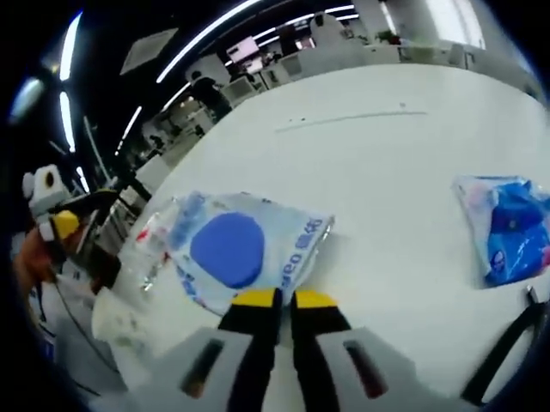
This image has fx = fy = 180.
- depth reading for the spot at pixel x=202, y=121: 141.0 in.
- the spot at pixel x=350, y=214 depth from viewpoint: 6.0 in.
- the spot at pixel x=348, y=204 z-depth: 6.3 in.
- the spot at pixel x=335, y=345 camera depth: 2.0 in.
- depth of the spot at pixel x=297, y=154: 9.8 in.
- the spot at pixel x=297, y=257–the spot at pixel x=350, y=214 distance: 2.4 in.
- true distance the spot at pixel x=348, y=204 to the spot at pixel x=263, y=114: 17.3 in.
